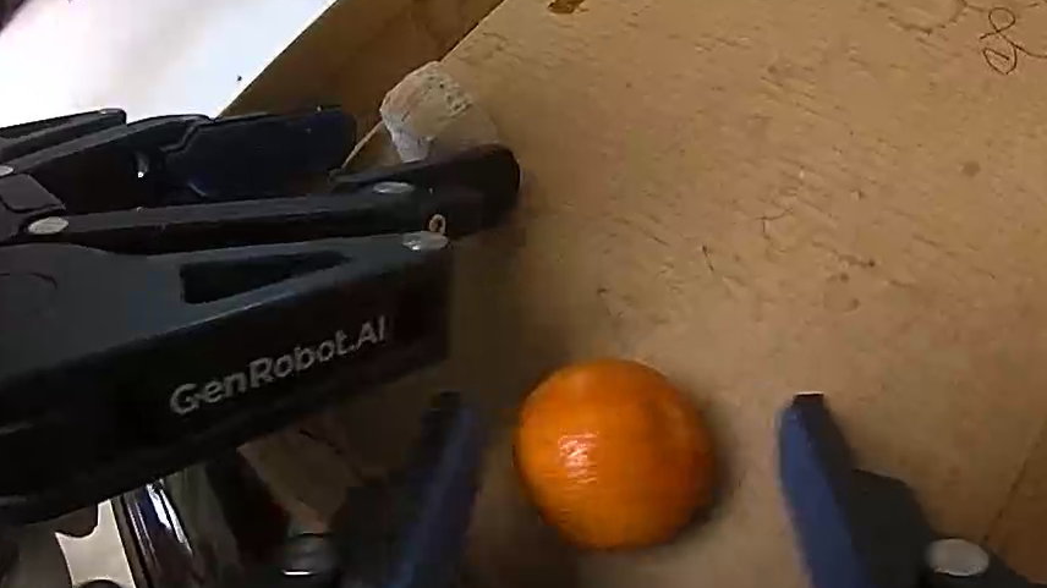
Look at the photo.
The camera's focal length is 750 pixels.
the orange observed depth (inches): 4.6
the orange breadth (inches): 1.4
